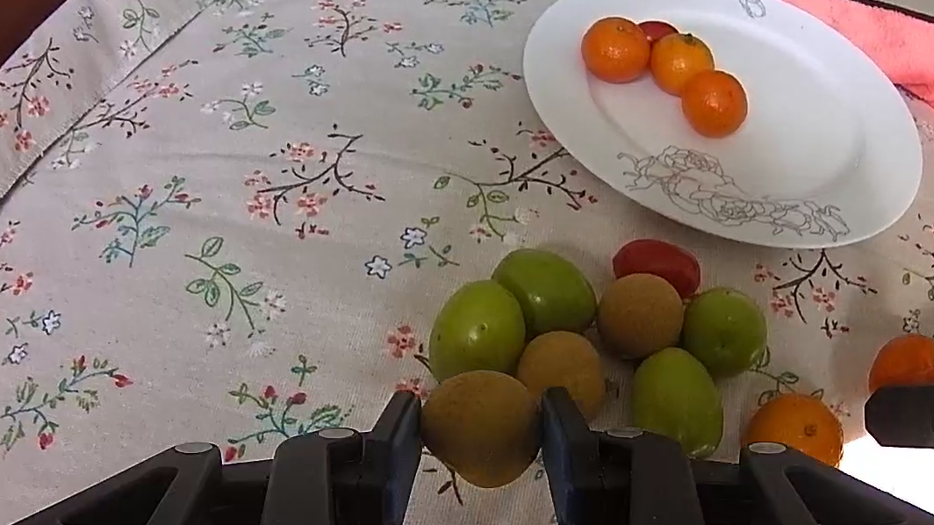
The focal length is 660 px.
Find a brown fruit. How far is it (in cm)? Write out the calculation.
Location: (482, 427)
Opposite edges: (441, 382), (527, 468)
Size in the image = √((527 - 441)² + (468 - 382)²) = 122 px
True size ≈ 2.7 cm
Depth = focal length · true size / size in the image = 660 · 2.7 / 122 = 14.6 cm
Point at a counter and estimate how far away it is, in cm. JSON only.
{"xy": [151, 132], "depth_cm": 27.0}
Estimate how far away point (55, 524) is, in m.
0.064
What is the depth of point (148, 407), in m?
0.190
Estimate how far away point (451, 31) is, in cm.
33.4
